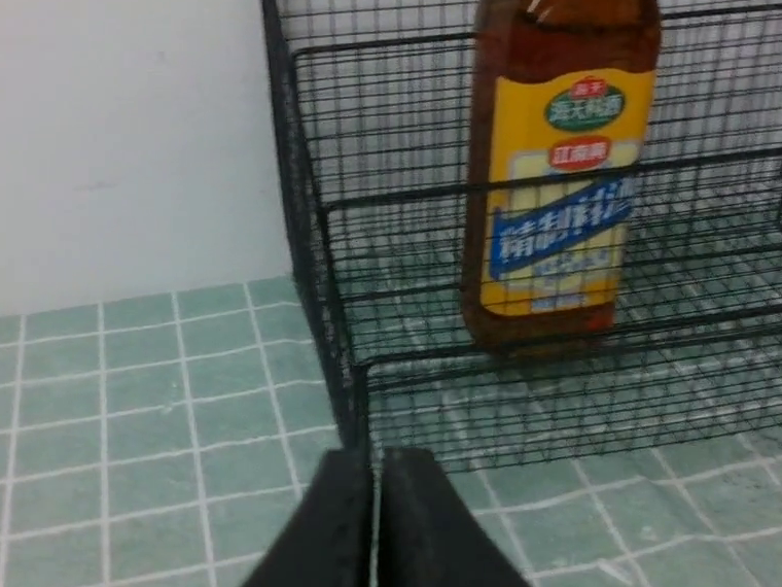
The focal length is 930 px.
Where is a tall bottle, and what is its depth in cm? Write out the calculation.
Location: (564, 140)
Endpoints: (470, 122), (645, 133)
Apparent size = √((645 − 470)² + (133 − 122)²) = 175 px
Real size ≈ 8.0 cm
Depth = focal length × real size / apparent size = 930 × 8.0 / 175 = 42.5 cm
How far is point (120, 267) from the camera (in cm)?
60.5
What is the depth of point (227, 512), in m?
0.462
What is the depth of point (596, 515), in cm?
46.0
